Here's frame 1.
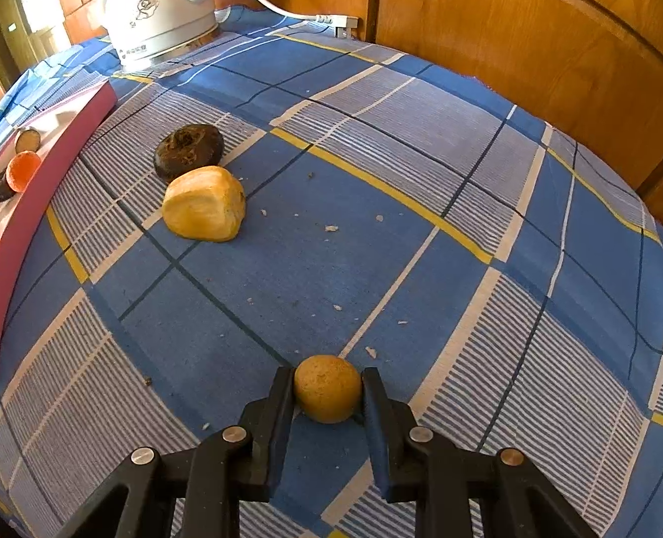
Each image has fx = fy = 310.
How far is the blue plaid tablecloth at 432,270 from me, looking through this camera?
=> Approximately 14.8 centimeters.
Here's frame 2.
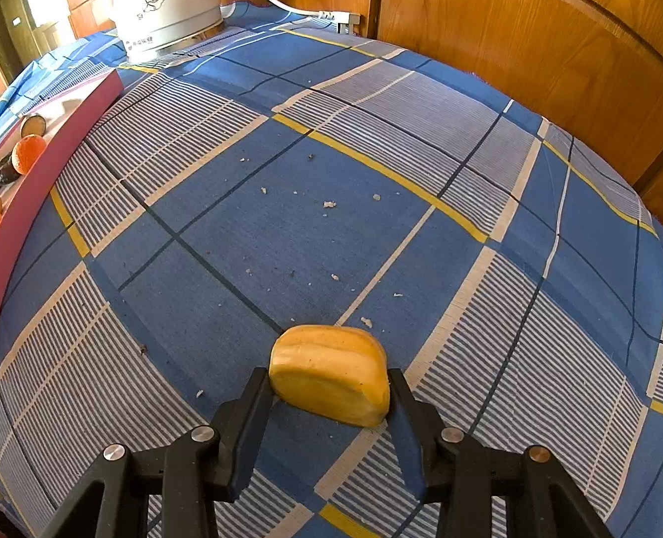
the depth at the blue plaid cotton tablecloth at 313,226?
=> The blue plaid cotton tablecloth at 313,226 sits about 15.4 centimeters away.
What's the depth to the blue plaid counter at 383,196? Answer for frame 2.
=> Estimated at 16.6 centimeters.
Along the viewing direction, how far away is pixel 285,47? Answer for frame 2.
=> Roughly 26.4 centimeters.
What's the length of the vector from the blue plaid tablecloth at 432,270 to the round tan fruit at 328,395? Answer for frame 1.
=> Around 8.2 centimeters.
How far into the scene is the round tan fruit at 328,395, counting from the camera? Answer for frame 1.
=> 10.3 centimeters.
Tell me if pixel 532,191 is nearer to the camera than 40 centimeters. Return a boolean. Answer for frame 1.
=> true
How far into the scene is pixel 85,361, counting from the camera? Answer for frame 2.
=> Maybe 11.0 centimeters.
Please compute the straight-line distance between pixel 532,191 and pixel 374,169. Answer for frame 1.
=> Close to 11.7 centimeters.
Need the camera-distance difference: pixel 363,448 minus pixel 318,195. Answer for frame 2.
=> Around -5.9 centimeters, I think.
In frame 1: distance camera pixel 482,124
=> Looks like 21.3 centimeters.
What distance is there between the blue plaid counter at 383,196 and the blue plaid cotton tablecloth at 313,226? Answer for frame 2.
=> It comes to 4.4 centimeters.
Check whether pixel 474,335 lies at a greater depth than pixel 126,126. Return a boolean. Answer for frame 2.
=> false
